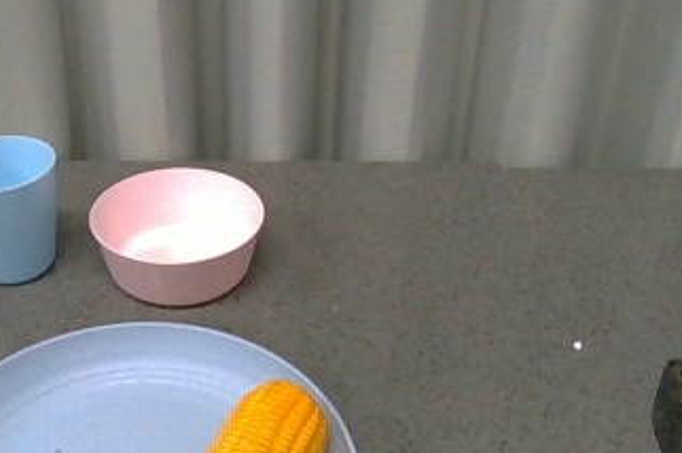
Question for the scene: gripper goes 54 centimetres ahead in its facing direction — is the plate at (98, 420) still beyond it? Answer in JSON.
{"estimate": false}
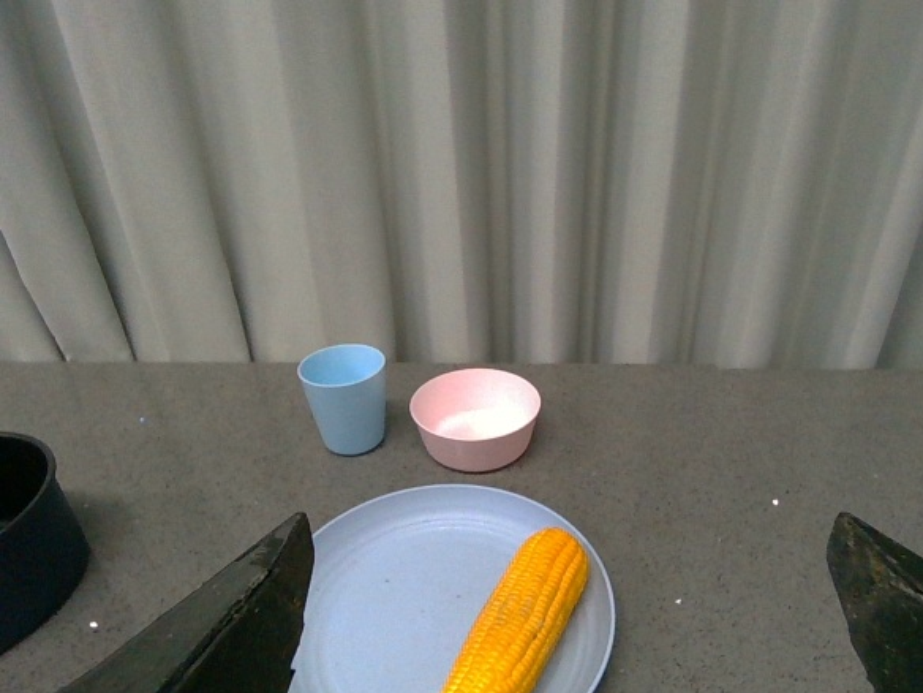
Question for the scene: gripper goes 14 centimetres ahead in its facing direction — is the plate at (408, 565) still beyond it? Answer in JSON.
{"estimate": true}
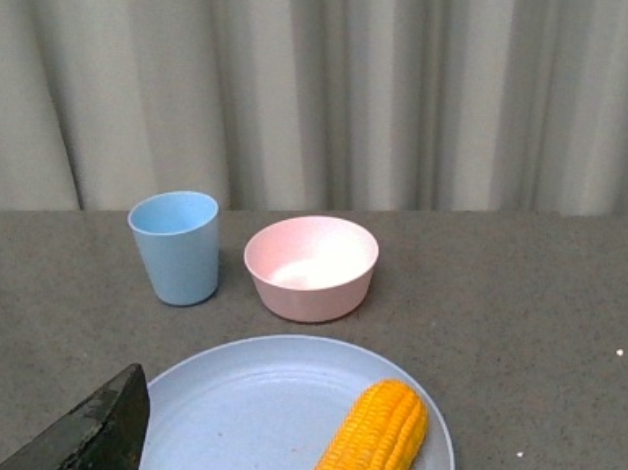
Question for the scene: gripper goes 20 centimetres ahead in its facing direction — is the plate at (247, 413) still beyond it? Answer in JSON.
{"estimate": true}
